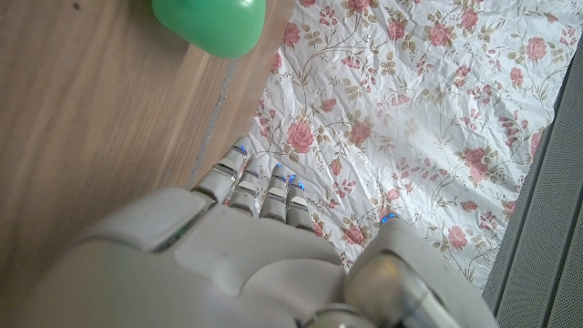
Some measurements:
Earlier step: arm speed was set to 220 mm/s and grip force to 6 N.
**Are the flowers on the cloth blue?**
No, they're pinkish red.

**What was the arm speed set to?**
220 mm/s

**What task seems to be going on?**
Possibly handling or smoothing a cloth.

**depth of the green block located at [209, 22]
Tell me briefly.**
0.131 m from the camera.

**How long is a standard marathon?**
About 42.2 km

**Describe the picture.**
A grey robotic hand reaches over a wrinkled white floral sheet, with a smooth green object on a wood-look surface and a dark grey textured panel at the right.

